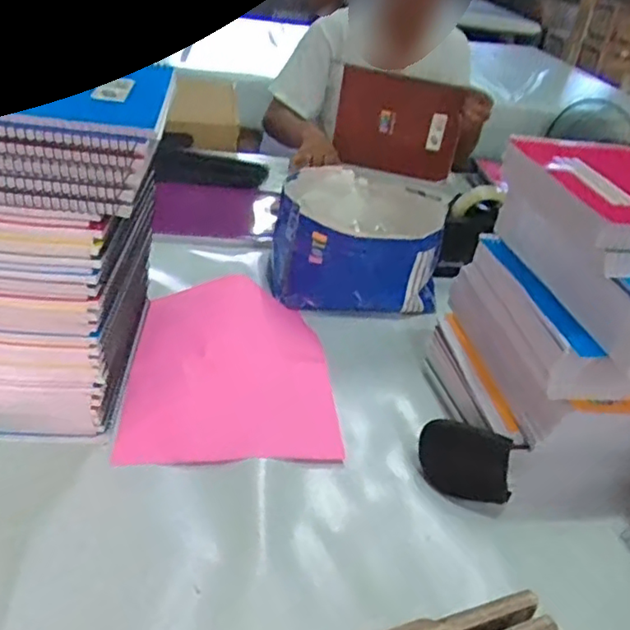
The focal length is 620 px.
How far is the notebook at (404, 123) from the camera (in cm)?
121.5
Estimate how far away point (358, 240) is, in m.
0.764
